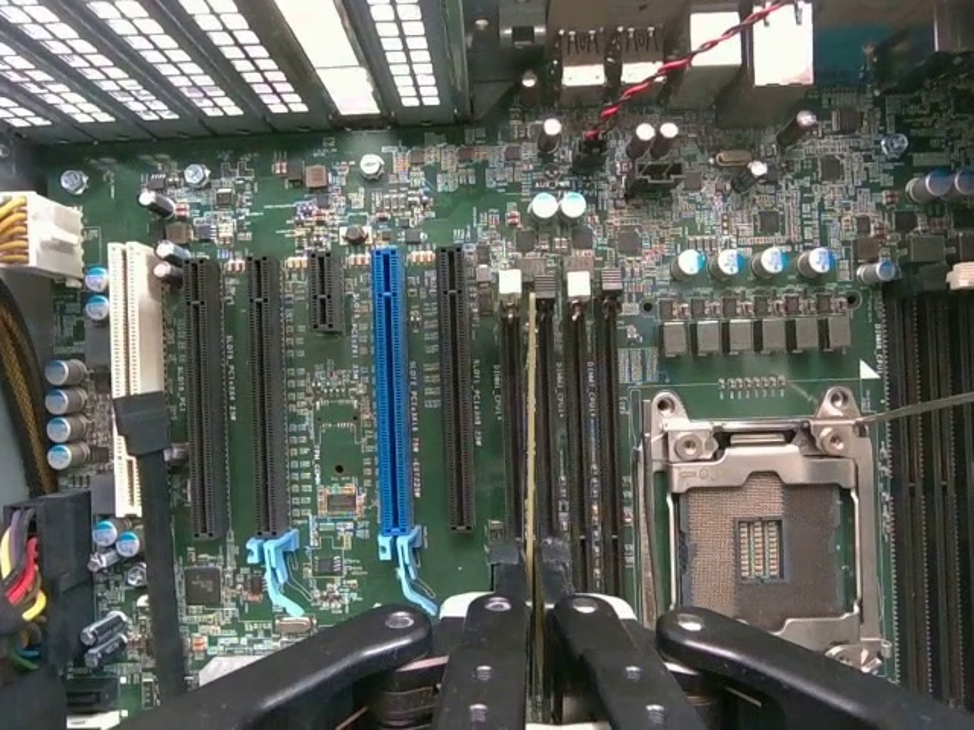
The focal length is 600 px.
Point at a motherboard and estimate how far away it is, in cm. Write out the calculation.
Pixel: (329, 297)
Opposite edges: (60, 418), (884, 382)
Apparent span = sqrt((884 - 60)^2 + (418 - 382)^2) = 825 px
True span ≈ 26.7 cm
Distance = focal length * true span / apparent span = 600 * 26.7 / 825 = 19.4 cm
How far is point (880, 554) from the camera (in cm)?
19.2
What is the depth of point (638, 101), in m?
0.192
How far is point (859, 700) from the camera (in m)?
0.079
